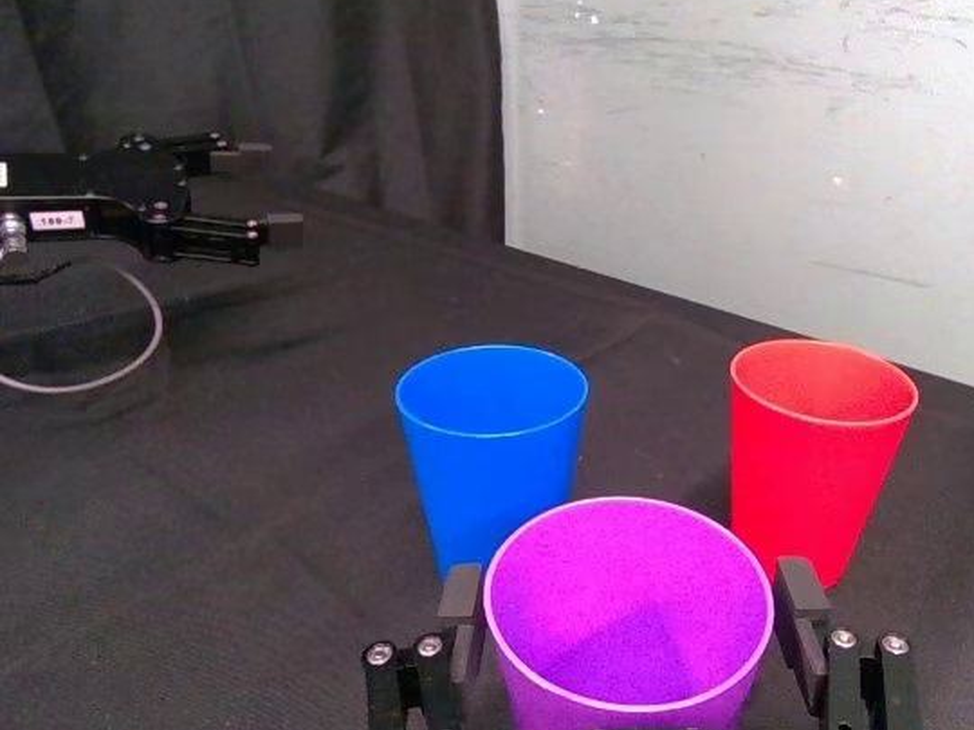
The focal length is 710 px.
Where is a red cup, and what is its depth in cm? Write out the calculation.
Location: (832, 437)
Endpoints: (733, 427), (879, 489)
Size in pixels = sqrt((879 - 733)^2 + (489 - 427)^2) = 159 px
True size: about 5.3 cm
Depth = focal length * true size / size in pixels = 710 * 5.3 / 159 = 23.7 cm
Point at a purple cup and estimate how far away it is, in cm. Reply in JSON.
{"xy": [632, 608], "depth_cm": 18.8}
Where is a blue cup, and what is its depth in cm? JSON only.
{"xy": [491, 413], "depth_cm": 27.4}
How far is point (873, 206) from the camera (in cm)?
70.0
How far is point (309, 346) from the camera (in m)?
0.445
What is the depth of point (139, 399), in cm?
38.2
